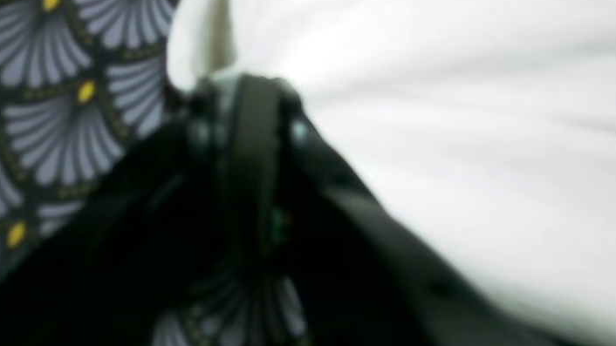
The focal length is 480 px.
Looking through the camera, the surface at (430, 27) is about 12.2 centimetres away.
The distance between the camera and the surface at (519, 92) comes out to 12.3 centimetres.
The vector from the surface at (519, 92) to the surface at (430, 27) has a length of 2.6 centimetres.
A string stretched from the surface at (375, 2) to the surface at (291, 119) would measure 4.9 centimetres.
The vector from the surface at (368, 129) to the surface at (59, 112) has a length of 7.8 centimetres.
Measured from the camera, the surface at (368, 129) is 11.7 centimetres away.
Along the camera's viewing axis, the surface at (59, 112) is 11.2 centimetres out.
